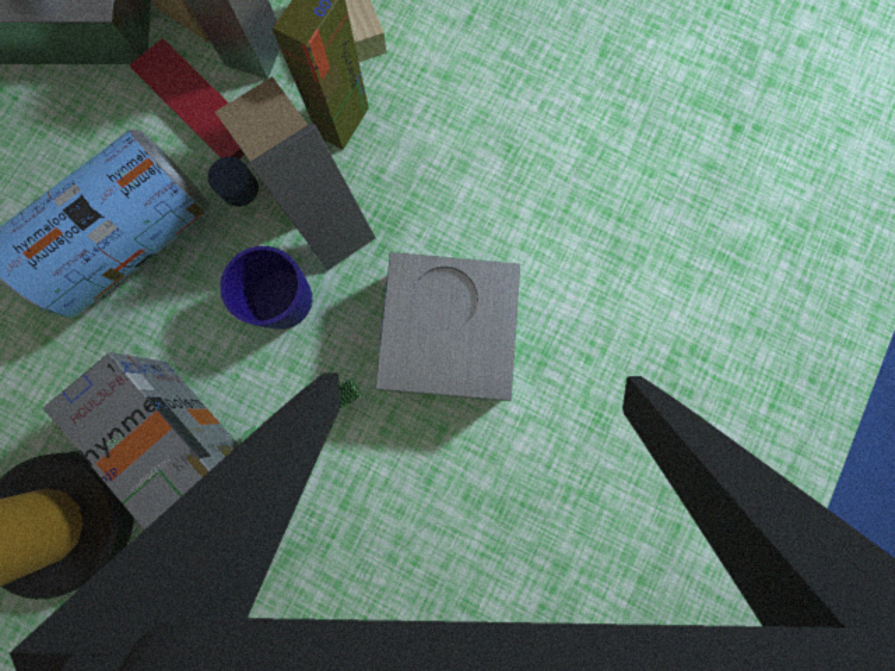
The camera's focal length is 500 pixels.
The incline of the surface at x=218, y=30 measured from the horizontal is 90°.
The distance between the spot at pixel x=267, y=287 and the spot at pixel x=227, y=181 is 3.1 in.
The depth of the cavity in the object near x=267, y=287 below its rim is 1.6 in.
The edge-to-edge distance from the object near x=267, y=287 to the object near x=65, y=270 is 1.9 in.
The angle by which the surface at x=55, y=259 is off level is 34°.
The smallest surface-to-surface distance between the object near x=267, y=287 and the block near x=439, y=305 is 2.1 in.
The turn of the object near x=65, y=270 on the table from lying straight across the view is 42°.
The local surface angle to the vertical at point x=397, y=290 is 90°.
